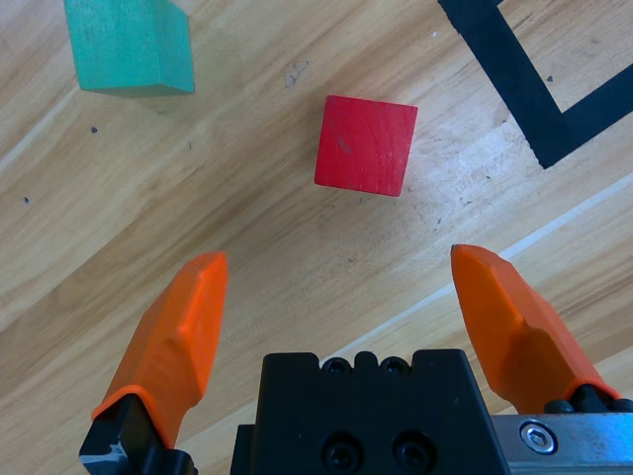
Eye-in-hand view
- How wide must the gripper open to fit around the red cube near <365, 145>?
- ~1.6 in
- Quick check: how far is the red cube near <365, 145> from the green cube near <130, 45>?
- ~4.5 in
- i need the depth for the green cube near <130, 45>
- ~6.7 in
